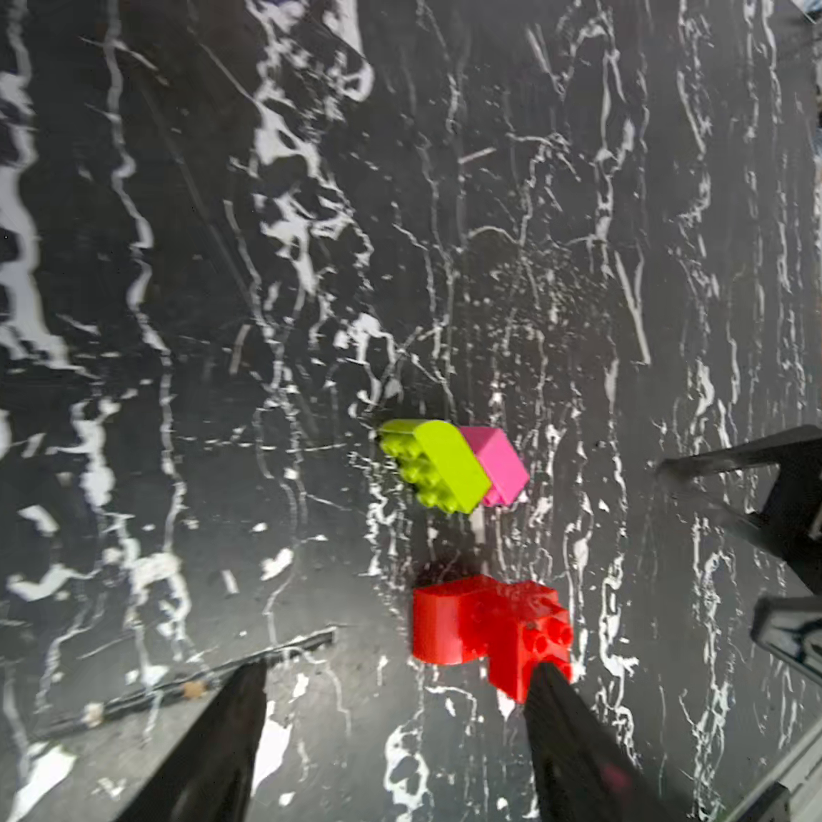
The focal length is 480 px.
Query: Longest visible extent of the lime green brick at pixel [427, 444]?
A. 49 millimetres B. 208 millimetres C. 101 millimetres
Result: A
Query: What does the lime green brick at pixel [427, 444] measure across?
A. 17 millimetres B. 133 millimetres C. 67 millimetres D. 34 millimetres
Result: D
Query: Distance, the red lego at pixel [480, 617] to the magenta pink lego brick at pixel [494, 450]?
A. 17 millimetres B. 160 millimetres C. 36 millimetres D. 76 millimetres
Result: D
